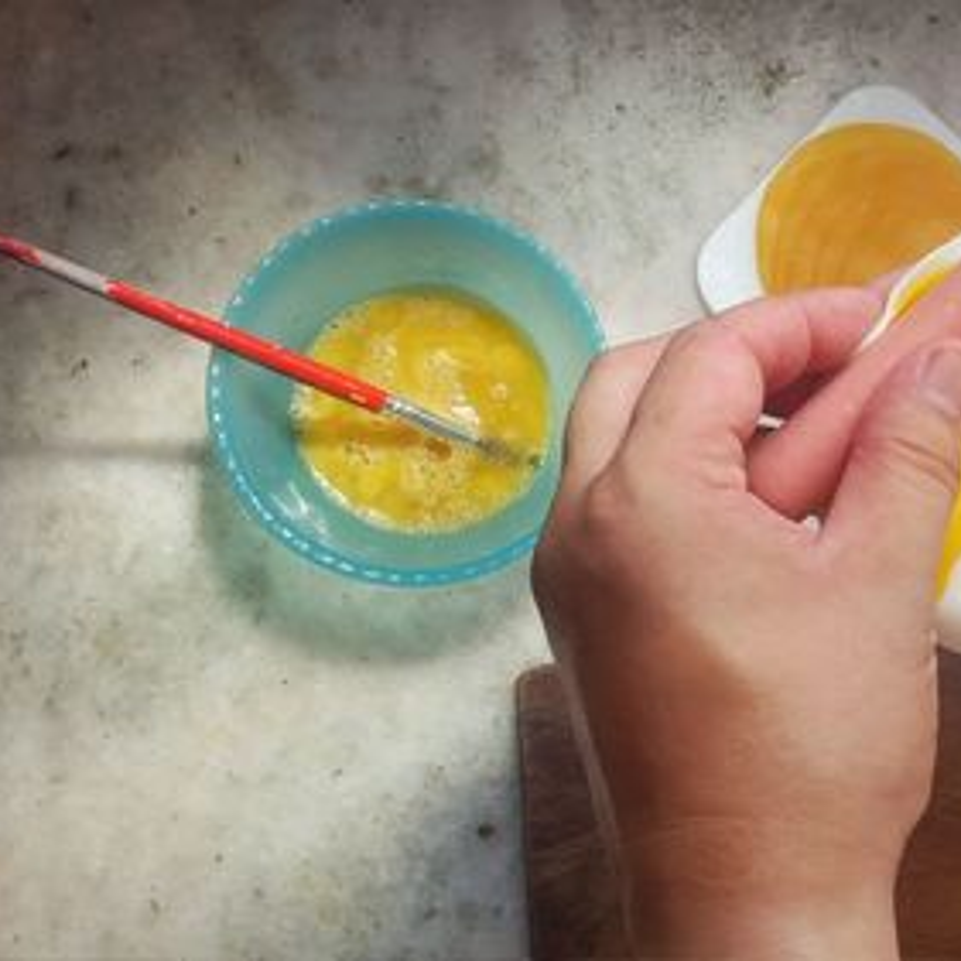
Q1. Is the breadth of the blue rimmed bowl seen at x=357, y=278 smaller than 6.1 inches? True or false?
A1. true

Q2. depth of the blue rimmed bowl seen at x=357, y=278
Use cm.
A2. 77.9 centimeters or so.

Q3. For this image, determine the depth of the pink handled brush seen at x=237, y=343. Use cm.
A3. Maybe 73.8 centimeters.

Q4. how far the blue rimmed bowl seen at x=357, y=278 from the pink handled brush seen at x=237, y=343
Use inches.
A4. approx 2.2 inches

